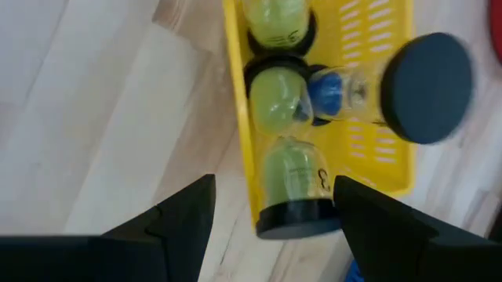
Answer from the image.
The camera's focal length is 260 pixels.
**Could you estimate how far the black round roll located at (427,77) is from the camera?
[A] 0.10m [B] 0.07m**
A

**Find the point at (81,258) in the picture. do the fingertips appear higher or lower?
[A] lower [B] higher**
B

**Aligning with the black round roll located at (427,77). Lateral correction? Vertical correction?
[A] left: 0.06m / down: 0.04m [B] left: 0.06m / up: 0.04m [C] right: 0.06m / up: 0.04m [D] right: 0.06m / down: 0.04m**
C

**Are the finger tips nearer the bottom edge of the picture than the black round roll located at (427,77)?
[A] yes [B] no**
A

